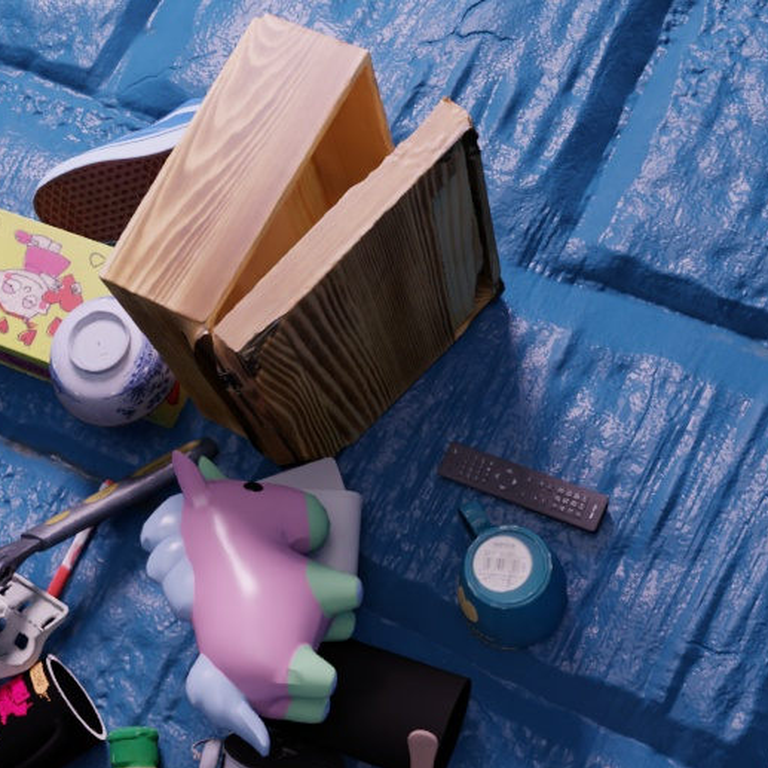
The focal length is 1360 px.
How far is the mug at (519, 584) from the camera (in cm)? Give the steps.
Opposite edges: (465, 502), (544, 640)
True size ≈ 12.0 cm
Size in the image = √((544 - 465)² + (640 - 502)²) = 159 px
Distance from the camera = focal length · true size / size in the image = 1360 · 12.0 / 159 = 102.6 cm
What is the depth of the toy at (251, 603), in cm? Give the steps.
Opposite edges: (262, 480), (264, 755)
True size ≈ 20.0 cm
Size in the image = √((264 - 262)² + (755 - 480)²) = 275 px
Distance from the camera = focal length · true size / size in the image = 1360 · 20.0 / 275 = 98.9 cm
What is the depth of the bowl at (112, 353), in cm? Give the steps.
Opposite edges: (68, 313), (143, 417)
True size ≈ 10.5 cm
Size in the image = √((143 - 68)² + (417 - 313)²) = 128 px
Distance from the camera = focal length · true size / size in the image = 1360 · 10.5 / 128 = 111.6 cm
